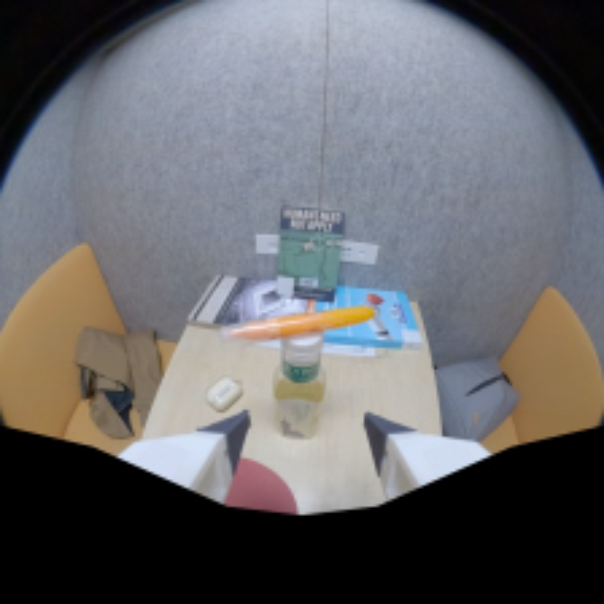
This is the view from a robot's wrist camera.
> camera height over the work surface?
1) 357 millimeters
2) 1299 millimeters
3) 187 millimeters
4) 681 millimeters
1)
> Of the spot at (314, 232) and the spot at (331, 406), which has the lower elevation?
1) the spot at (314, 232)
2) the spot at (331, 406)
2)
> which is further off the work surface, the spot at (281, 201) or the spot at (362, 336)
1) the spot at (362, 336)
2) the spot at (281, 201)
2)
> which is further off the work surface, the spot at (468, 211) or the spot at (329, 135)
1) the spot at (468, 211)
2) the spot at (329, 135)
2)
